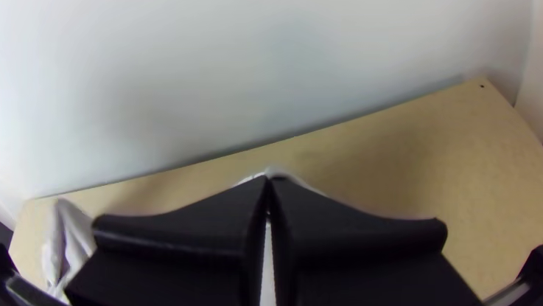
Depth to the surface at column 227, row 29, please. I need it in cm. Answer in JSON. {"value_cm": 26.5}
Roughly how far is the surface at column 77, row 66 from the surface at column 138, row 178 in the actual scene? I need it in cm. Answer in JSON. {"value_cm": 21.6}
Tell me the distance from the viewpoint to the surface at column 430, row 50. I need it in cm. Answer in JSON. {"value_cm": 30.3}
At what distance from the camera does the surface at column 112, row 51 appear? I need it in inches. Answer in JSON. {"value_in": 10.3}
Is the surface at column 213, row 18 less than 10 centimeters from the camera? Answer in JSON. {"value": false}
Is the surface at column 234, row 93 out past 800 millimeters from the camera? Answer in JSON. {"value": false}
